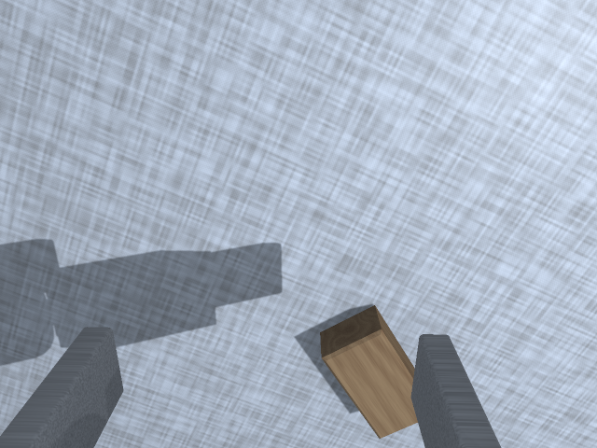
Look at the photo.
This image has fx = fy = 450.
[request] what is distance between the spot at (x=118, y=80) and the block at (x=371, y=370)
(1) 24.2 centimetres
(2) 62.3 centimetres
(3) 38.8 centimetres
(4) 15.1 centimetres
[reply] 4
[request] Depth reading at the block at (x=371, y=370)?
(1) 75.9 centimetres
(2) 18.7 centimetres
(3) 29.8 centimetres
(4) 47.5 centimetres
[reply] 2
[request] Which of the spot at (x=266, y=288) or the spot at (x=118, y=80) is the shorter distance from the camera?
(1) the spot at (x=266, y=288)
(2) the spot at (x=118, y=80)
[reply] 2
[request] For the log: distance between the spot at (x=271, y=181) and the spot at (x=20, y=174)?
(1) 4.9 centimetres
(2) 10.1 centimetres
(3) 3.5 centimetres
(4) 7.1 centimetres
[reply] 2
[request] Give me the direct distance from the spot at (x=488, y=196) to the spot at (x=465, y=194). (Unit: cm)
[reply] 0.9 centimetres
